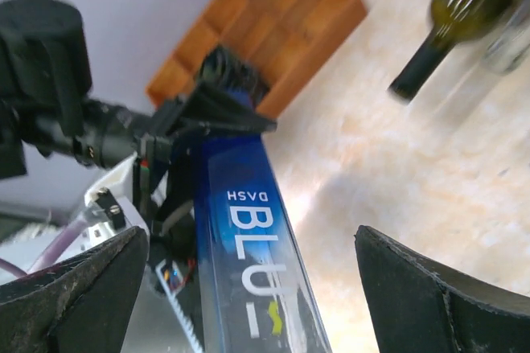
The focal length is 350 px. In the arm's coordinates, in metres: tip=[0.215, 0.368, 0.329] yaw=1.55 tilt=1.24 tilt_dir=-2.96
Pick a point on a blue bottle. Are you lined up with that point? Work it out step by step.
Blue bottle: pixel (257, 263)
Where the gripper would land, going straight down: (392, 274)
Offset right in the image ≈ -0.033 m
Offset up in the image ≈ -0.007 m (measured parallel to the ground, though from here the point appears above the landing spot)
Image right, in the arm's axes = (cos(yaw), sin(yaw)) = (cos(1.55), sin(1.55)) = (0.021, 1.000)
Image up, in the arm's axes = (-sin(yaw), cos(yaw)) = (-1.000, 0.021)
Move = offset right * image right + offset up * image up = -0.033 * (0.021, 1.000) + (-0.007) * (-1.000, 0.021) = (0.006, -0.033) m
New position = tip + move = (0.215, 0.368) + (0.006, -0.033) = (0.221, 0.335) m
Length of the move = sqrt(0.006^2 + (-0.033)^2) = 0.034 m
Lined up (within 0.02 m)? 0.034 >= 0.02, so no
